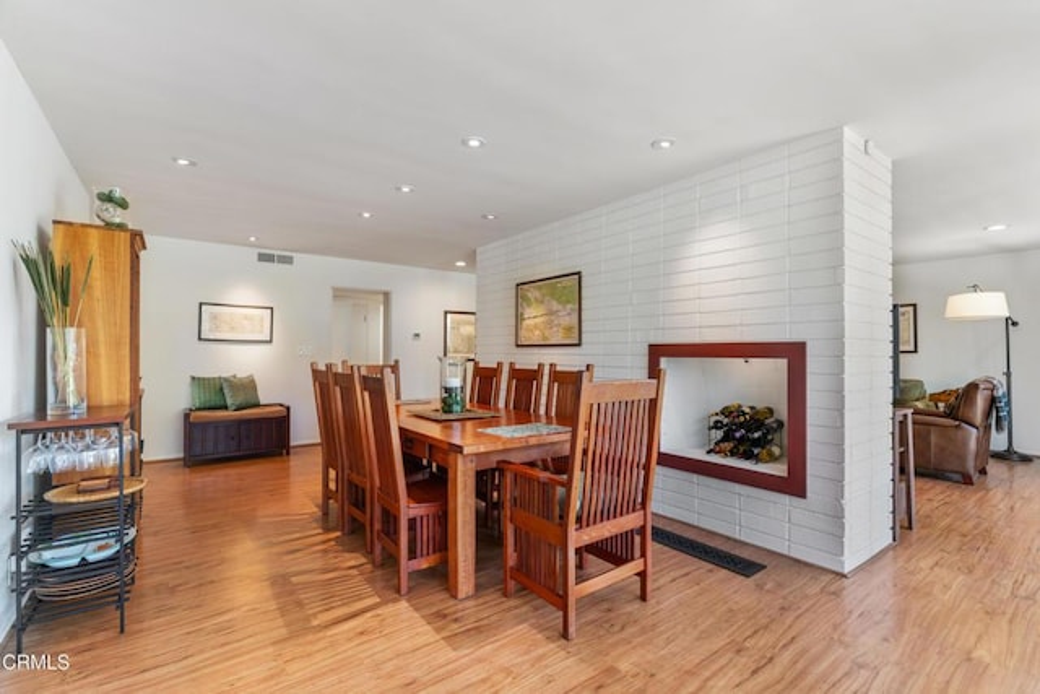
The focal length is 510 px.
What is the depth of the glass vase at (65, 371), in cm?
231.1
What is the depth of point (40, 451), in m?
2.115
